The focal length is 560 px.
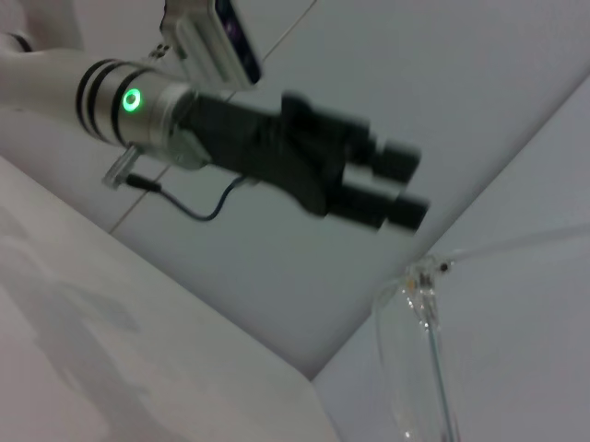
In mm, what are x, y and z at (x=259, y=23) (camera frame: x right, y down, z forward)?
(-51, -243, 686)

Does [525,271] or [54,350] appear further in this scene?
[525,271]

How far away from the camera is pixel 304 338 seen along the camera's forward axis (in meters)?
0.83

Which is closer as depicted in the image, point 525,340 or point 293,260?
point 525,340

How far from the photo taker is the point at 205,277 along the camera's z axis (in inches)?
30.14

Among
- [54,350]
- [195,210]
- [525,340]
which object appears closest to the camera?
[54,350]

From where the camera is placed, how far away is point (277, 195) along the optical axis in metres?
0.76

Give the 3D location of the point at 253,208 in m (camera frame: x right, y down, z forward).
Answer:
(-0.066, -0.019, 0.754)

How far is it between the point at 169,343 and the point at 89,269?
11.3 centimetres

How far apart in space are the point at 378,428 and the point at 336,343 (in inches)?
6.86

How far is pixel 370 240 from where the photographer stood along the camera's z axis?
81.3 centimetres

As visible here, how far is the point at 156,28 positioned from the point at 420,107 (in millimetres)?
359

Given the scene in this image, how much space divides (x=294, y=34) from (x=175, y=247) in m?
0.31

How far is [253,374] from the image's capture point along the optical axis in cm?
69.3

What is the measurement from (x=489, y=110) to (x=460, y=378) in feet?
1.26

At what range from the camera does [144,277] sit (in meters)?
0.69

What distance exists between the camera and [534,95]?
810 mm

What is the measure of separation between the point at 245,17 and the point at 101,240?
322 millimetres

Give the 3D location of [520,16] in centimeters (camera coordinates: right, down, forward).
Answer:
(29.9, -28.2, 77.0)

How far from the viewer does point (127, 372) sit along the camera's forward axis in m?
0.47

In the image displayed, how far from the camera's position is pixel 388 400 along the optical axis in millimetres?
699

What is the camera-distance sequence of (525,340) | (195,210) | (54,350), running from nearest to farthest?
1. (54,350)
2. (525,340)
3. (195,210)
